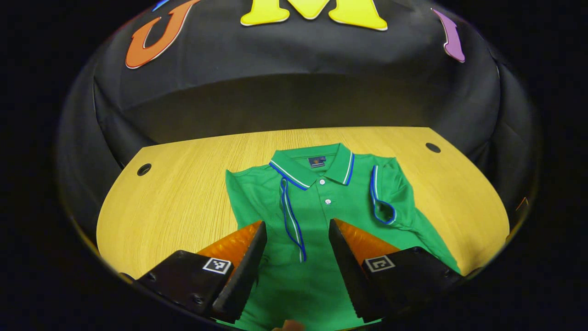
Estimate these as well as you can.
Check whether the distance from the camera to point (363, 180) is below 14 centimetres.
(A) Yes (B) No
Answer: (B)
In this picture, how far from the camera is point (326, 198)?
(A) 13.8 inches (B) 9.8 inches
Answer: (B)
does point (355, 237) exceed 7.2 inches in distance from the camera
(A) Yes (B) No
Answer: (B)
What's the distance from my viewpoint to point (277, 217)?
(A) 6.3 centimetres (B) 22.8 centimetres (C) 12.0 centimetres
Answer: (B)
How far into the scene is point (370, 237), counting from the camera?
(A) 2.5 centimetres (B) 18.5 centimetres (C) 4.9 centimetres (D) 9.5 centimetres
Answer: (D)
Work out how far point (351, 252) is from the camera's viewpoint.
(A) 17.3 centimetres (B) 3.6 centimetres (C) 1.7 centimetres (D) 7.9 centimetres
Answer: (D)
